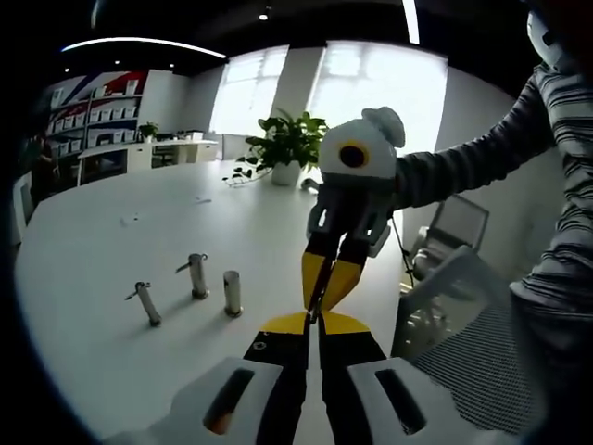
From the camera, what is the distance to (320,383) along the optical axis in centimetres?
16.6

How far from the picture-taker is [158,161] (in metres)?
2.92

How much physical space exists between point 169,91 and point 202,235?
218.89 inches

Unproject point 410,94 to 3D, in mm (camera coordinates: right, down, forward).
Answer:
(1293, -1712, 1847)

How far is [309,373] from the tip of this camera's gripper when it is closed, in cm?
12.2

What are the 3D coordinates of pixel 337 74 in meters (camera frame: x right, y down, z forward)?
(0.399, -2.165, 2.146)

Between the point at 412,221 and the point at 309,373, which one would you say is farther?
the point at 412,221

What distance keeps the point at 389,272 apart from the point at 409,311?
12.1 cm

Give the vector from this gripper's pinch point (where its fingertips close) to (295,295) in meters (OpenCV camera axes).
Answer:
(-0.026, 0.048, 0.178)

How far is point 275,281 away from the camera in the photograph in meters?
0.31

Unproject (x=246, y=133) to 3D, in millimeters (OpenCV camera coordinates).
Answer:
(-1158, -1697, 3155)

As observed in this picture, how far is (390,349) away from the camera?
22.0 centimetres

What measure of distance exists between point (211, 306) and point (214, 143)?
11.163 ft

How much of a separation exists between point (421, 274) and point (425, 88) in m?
2.34

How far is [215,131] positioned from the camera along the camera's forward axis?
3491 millimetres

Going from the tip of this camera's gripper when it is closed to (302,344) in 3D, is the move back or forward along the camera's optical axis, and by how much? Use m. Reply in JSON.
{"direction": "back", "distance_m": 0.038}

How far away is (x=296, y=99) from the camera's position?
2.37 m

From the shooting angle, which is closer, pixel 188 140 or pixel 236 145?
pixel 236 145

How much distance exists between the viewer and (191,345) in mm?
165

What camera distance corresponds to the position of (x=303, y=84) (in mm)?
2259

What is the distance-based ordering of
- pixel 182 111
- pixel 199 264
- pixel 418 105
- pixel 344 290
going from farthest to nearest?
pixel 182 111 → pixel 418 105 → pixel 199 264 → pixel 344 290

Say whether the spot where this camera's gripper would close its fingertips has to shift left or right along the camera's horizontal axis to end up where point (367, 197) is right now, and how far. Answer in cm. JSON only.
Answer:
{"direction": "right", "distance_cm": 5.5}

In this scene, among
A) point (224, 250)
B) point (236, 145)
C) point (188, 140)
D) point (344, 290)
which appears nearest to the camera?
point (344, 290)

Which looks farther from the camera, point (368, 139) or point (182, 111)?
point (182, 111)

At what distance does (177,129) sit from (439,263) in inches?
236.25

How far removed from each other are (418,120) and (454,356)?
2.59 metres

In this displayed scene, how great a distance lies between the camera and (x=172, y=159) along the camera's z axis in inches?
114.64
